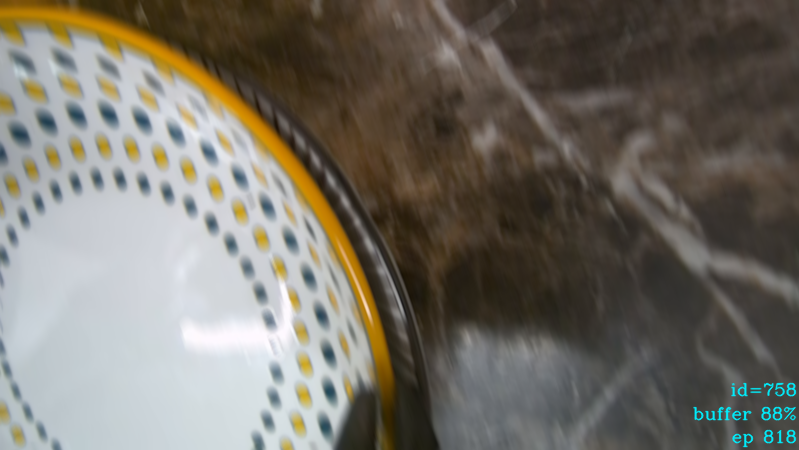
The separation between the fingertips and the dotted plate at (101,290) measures 11 centimeters.
